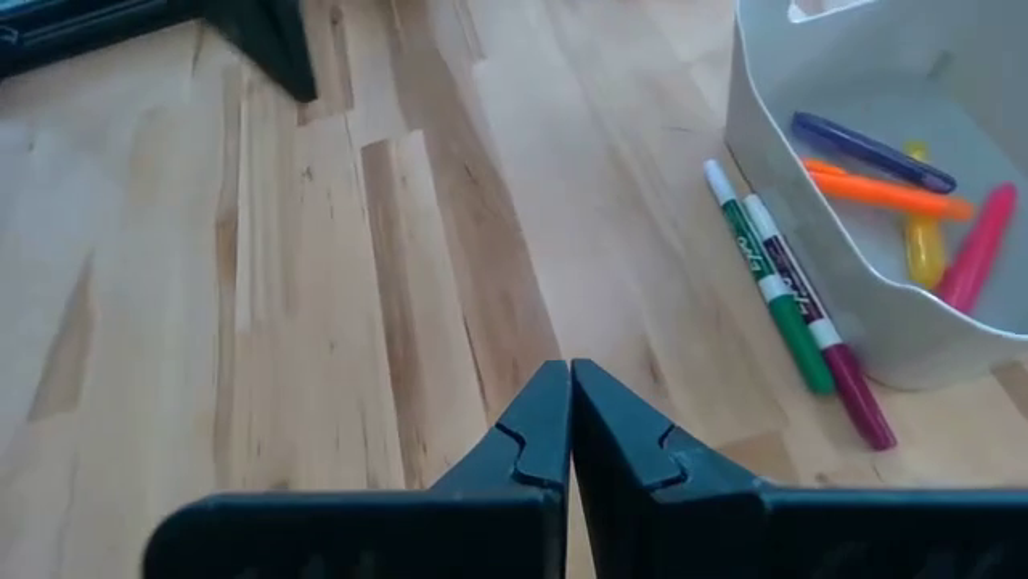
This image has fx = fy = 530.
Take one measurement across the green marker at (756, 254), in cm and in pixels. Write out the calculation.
True size: about 13.7 cm
Endpoints: (710, 161), (826, 393)
Apparent size = sqrt((826 - 710)^2 + (393 - 161)^2) = 259 px
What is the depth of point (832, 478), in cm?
21.8
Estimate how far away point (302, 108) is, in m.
0.382
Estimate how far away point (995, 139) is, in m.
0.272
